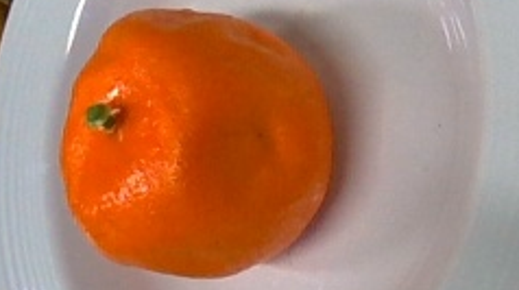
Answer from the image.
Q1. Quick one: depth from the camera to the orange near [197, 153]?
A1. 7.9 in

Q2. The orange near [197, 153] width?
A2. 2.7 in

